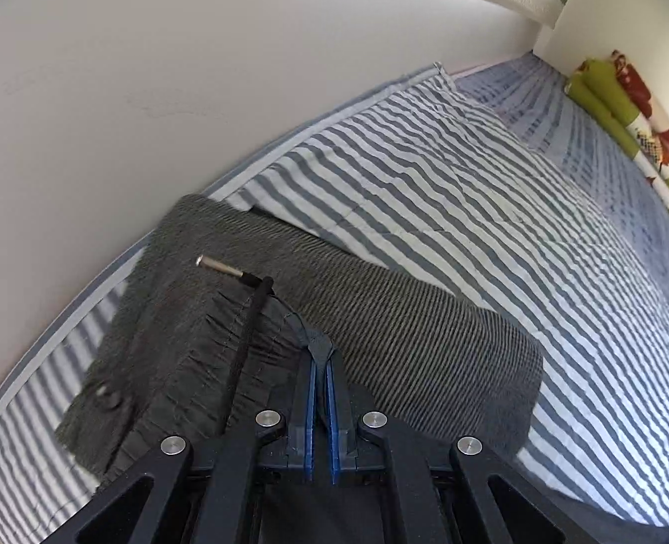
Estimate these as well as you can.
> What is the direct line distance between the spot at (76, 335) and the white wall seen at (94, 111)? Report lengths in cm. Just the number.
18.6
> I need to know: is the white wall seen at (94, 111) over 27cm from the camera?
no
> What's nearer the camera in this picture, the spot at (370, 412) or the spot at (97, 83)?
spot at (370, 412)
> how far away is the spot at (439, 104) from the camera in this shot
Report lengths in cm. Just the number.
41.6
